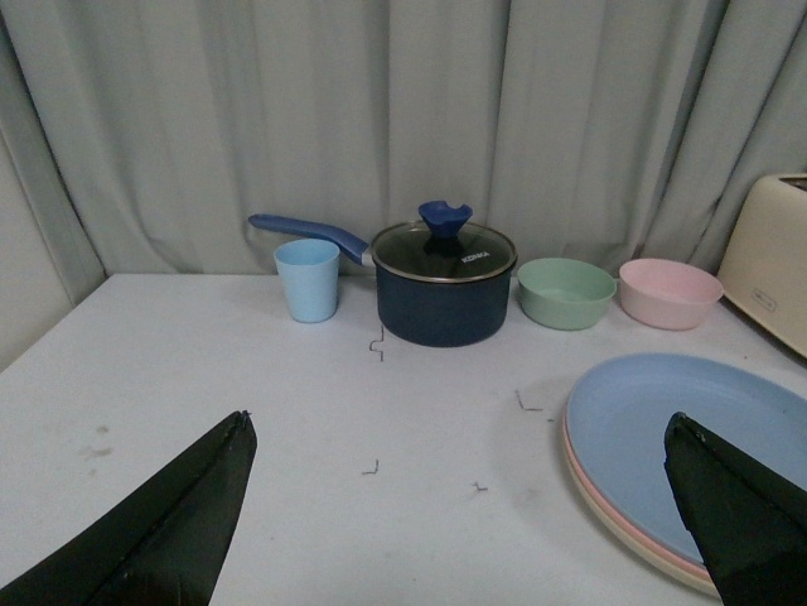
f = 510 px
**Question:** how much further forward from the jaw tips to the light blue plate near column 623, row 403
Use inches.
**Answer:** Approximately 11.0 in.

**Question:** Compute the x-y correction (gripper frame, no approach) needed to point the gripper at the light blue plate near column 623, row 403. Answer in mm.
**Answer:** Right by 195 mm, down by 236 mm.

